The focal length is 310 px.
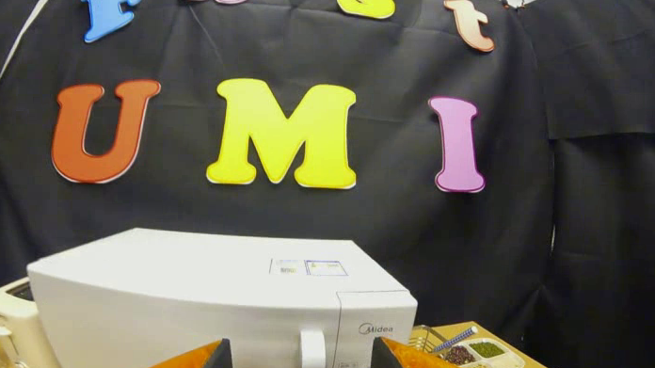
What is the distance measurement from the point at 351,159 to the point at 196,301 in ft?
1.804

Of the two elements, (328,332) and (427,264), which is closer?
(328,332)

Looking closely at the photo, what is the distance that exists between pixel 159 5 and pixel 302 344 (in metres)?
0.963

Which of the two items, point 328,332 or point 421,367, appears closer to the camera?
point 421,367

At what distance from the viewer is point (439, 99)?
2.481ft

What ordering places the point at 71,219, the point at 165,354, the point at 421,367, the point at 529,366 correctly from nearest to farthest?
the point at 421,367
the point at 165,354
the point at 529,366
the point at 71,219

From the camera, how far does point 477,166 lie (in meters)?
0.760

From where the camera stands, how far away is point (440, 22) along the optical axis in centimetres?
82.1

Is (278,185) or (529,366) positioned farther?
(278,185)

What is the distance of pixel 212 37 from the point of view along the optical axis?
658 mm

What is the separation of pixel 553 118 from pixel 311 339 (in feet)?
3.528

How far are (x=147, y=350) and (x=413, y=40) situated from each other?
98.6 centimetres

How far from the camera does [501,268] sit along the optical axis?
734 mm

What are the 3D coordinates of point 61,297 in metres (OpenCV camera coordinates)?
(-0.246, 0.113, 0.176)

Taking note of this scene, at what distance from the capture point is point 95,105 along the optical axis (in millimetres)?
560

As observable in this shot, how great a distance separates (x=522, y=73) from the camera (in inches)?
33.18

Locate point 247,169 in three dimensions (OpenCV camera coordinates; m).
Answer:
(-0.178, -0.037, 0.651)

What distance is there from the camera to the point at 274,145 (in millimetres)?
670

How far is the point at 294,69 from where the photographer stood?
705mm

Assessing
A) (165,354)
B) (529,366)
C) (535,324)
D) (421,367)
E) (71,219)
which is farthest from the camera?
(535,324)

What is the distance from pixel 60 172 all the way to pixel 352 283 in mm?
732

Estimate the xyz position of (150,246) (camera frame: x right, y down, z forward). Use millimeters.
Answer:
(-245, 93, 356)

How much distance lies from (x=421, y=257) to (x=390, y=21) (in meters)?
0.779
